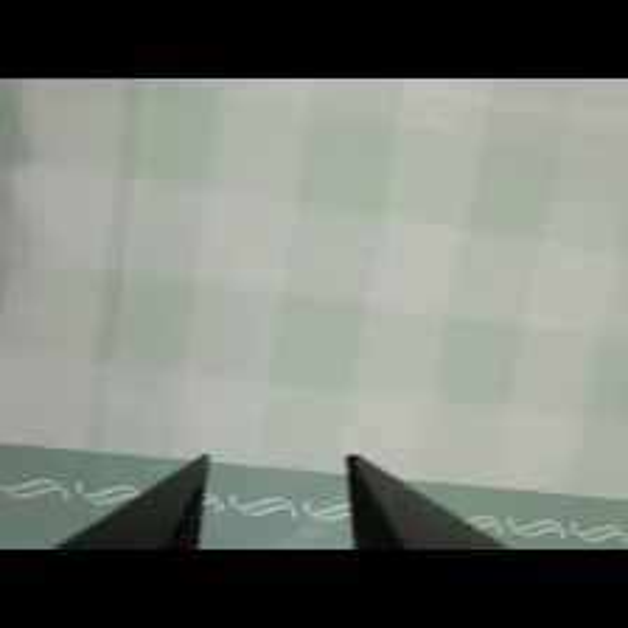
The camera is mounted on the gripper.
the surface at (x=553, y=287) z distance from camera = 12.5 in
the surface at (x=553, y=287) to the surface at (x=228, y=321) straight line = 6.3 in
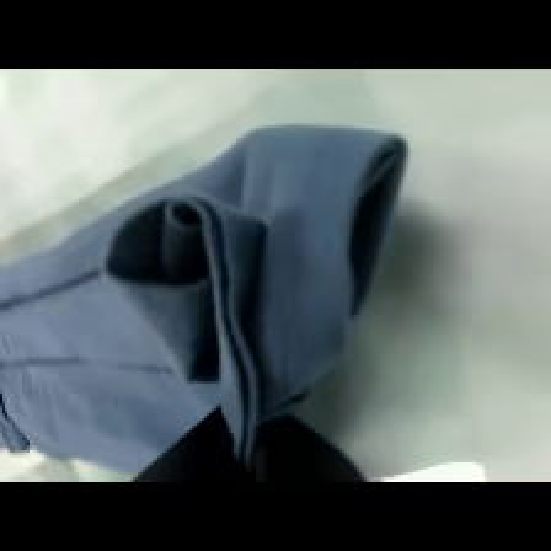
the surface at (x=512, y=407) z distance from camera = 6.4 in
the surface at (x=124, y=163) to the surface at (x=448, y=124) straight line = 5.8 in
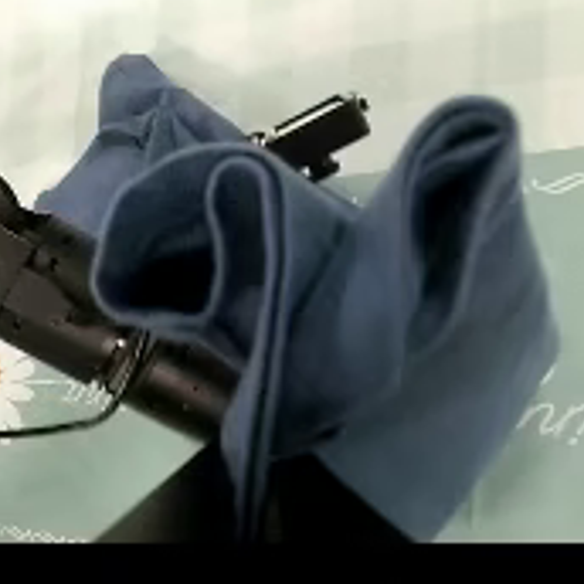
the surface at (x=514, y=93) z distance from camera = 17.1 in
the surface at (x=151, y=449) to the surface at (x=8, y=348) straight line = 6.7 in
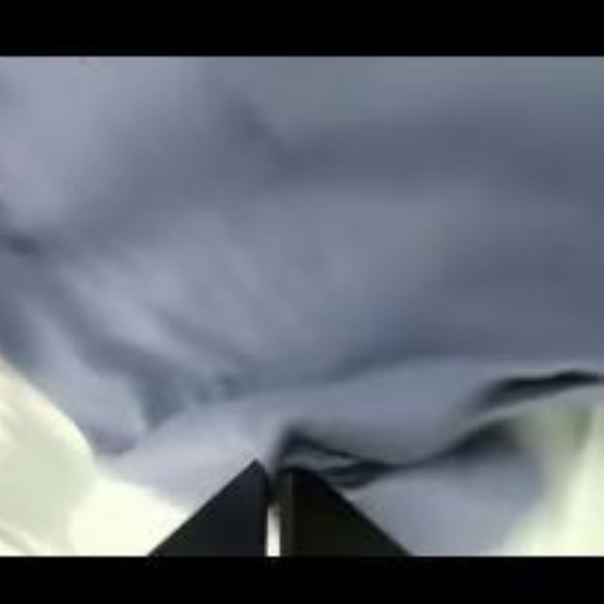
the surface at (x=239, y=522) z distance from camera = 5.6 in
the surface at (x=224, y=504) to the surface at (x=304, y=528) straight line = 0.8 in
